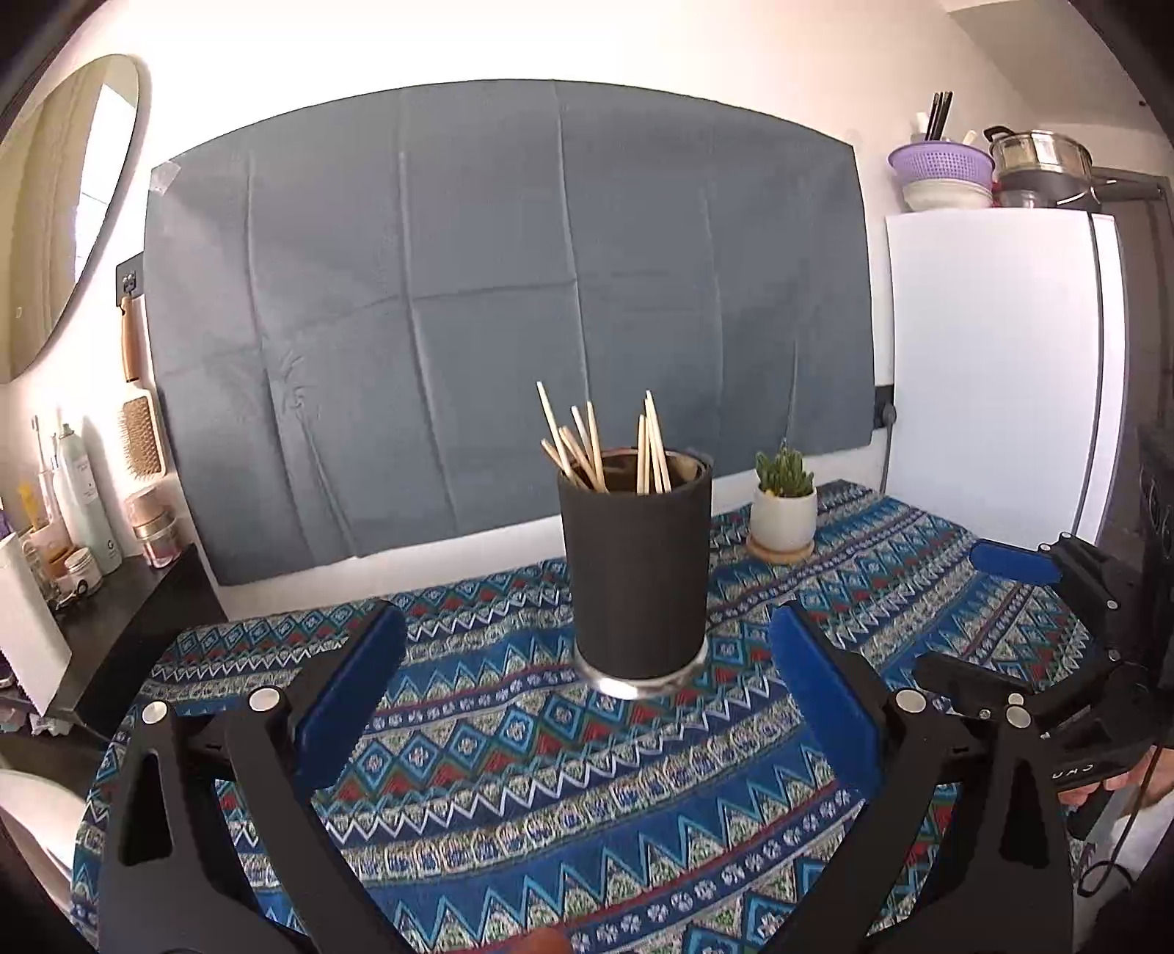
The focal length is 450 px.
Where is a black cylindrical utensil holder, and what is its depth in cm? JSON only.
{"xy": [637, 551], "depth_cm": 27.7}
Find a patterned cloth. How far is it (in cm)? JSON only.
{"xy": [499, 800], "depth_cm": 22.8}
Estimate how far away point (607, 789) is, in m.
0.232
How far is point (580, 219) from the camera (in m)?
0.505
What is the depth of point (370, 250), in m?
0.439
